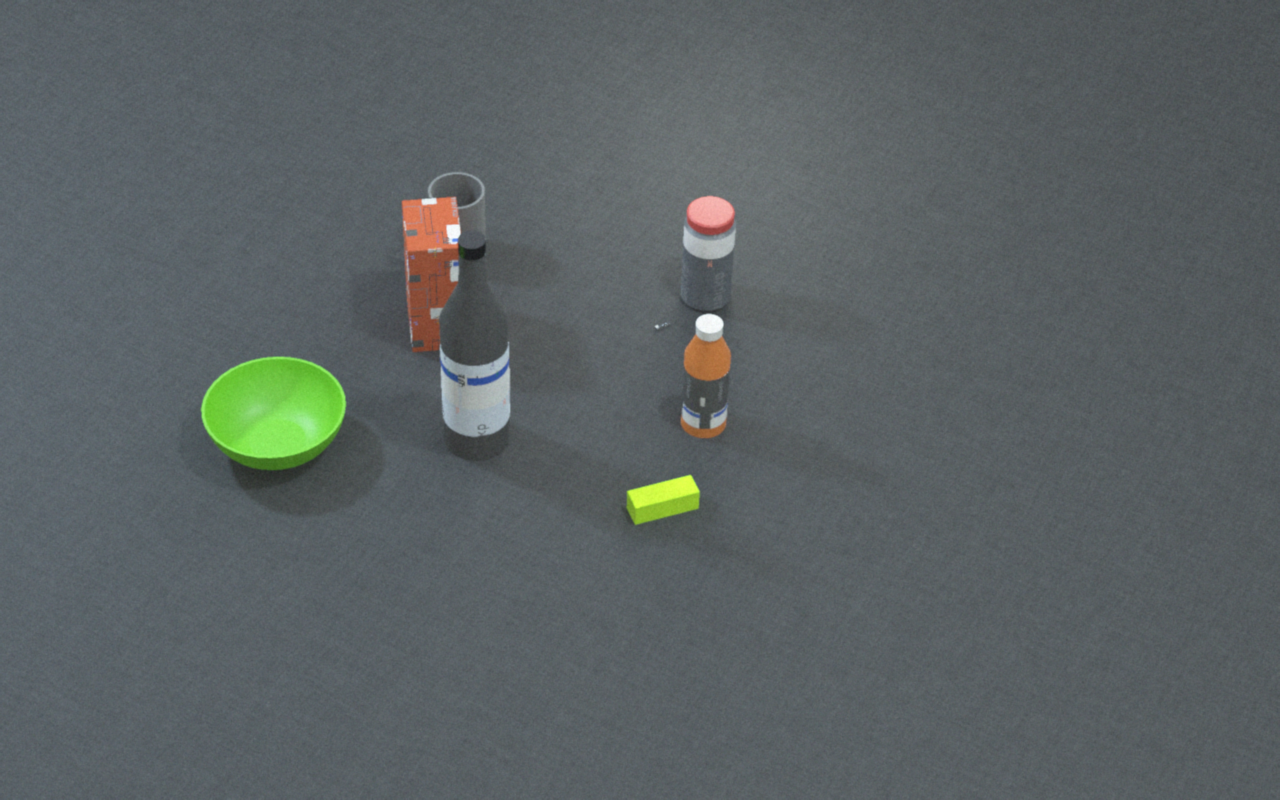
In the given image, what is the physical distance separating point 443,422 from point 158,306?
41.8 cm

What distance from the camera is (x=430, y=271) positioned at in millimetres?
2931

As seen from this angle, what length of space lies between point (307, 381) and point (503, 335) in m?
0.280

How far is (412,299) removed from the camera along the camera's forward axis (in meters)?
2.958

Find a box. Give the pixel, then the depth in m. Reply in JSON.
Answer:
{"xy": [429, 265], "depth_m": 2.925}

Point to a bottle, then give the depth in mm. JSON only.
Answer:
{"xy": [474, 359], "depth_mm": 2781}

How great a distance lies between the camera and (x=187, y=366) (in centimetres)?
299.1

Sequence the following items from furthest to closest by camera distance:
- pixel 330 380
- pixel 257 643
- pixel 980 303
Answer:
pixel 980 303 > pixel 330 380 > pixel 257 643

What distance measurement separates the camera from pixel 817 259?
10.350 ft

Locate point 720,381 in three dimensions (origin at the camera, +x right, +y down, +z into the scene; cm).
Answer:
(9.1, -2.1, 287.1)

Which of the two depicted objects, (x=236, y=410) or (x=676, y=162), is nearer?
(x=236, y=410)

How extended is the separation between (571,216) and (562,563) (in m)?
0.583

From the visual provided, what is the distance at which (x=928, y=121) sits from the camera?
335.6 centimetres

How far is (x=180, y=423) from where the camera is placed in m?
2.924

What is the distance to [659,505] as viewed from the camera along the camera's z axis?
111.08 inches

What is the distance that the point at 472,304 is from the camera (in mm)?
2747

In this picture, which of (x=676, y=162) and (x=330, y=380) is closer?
(x=330, y=380)

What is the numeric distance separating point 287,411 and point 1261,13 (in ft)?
4.983

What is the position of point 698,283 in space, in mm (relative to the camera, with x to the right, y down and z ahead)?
(70, -140, 3046)
